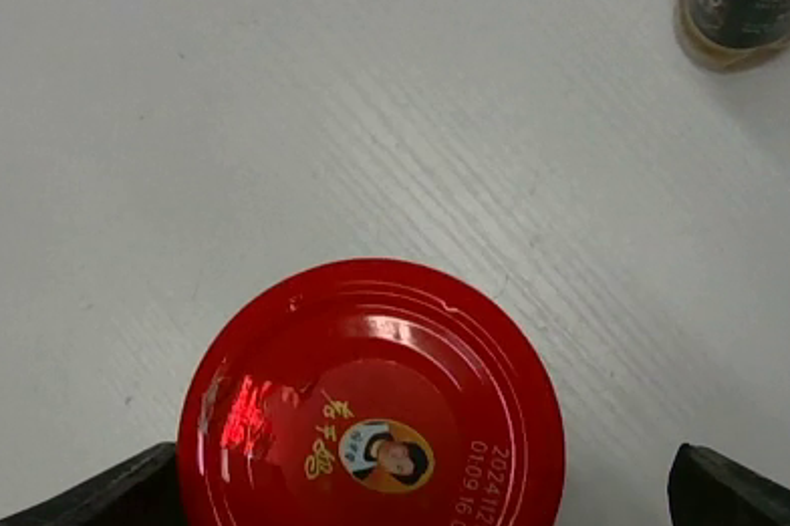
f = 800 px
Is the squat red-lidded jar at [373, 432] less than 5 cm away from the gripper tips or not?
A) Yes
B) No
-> A
